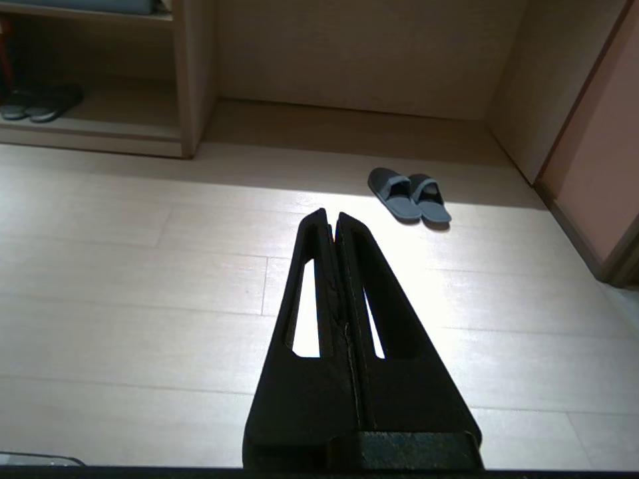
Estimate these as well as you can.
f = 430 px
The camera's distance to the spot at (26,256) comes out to 1.00 m.
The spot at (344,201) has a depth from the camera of 1.33 m.
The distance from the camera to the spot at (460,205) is 1.39 m.
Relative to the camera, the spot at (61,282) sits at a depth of 0.95 m.
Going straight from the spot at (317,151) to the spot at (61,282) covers 0.93 m.
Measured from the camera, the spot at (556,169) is 1.42 m away.
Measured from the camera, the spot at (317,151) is 1.55 m away.
